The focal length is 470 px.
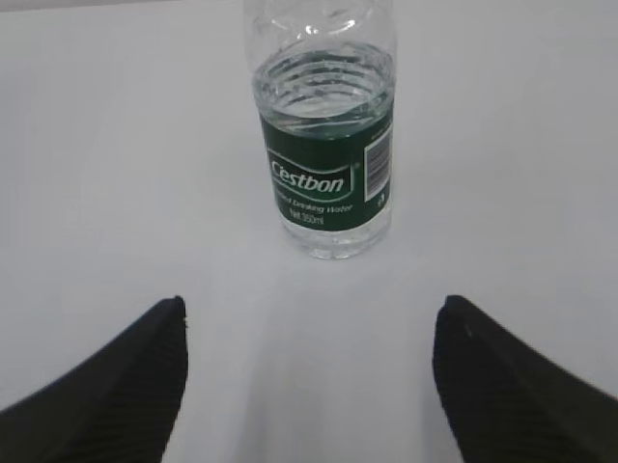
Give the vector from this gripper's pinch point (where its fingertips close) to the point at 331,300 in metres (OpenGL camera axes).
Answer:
(0.011, -0.015, -0.100)

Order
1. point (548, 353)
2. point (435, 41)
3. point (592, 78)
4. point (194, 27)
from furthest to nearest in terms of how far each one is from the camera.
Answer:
point (194, 27), point (435, 41), point (592, 78), point (548, 353)

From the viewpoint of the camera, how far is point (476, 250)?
0.233 meters

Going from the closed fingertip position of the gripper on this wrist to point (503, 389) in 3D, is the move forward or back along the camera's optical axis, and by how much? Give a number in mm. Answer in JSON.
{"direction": "back", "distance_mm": 38}

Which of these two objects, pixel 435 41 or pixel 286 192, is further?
pixel 435 41

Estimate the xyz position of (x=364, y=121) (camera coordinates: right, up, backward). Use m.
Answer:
(0.020, 0.035, -0.180)

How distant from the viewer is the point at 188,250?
25.4 cm

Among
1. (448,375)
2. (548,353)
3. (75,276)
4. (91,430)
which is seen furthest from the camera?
(75,276)

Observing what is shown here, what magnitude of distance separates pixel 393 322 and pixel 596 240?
0.355 feet

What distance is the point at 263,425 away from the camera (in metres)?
0.183

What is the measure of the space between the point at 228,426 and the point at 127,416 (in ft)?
0.358

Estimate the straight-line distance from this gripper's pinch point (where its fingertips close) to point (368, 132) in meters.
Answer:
0.087

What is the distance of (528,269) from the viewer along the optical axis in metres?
0.221

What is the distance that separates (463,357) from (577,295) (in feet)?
0.452

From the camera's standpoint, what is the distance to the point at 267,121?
0.188 m

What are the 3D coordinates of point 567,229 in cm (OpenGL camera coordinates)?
(12.6, -0.7, -23.6)

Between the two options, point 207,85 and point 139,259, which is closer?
point 139,259

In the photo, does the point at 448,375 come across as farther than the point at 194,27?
No

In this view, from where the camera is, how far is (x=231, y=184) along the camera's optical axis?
0.289 m

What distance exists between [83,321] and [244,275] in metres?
0.078

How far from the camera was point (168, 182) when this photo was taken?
0.296 m

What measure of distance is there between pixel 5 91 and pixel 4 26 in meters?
0.156

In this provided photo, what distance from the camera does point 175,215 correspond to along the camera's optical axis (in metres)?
0.274

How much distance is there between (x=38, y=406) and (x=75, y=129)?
321mm

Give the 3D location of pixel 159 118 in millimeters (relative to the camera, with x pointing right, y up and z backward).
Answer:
(-111, 71, -350)

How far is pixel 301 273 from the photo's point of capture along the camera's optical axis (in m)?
0.234

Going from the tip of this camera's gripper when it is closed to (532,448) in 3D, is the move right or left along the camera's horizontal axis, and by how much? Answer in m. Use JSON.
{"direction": "right", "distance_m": 0.035}
